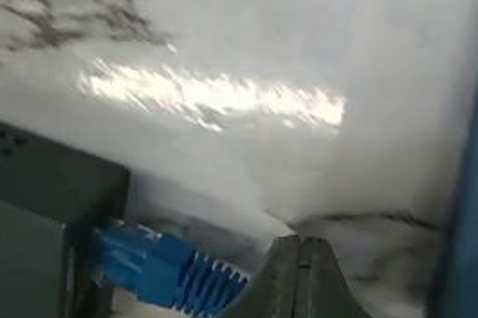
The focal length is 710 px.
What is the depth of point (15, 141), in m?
0.152
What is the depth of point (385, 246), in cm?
14.7
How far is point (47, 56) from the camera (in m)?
0.147
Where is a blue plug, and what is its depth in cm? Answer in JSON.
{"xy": [159, 266], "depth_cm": 14.4}
